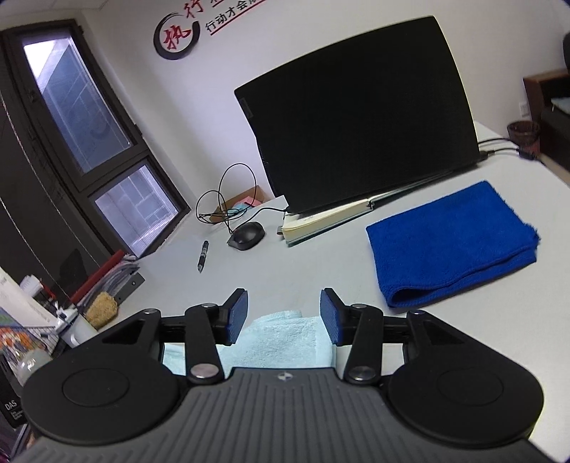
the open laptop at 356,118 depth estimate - 0.322 m.
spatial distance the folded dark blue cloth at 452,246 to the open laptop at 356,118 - 0.206 m.
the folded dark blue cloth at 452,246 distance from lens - 0.214 m.
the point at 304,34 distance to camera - 1.276 m.
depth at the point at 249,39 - 1.348 m.
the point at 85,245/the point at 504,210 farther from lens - The point at 85,245.
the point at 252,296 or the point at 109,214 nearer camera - The point at 252,296.
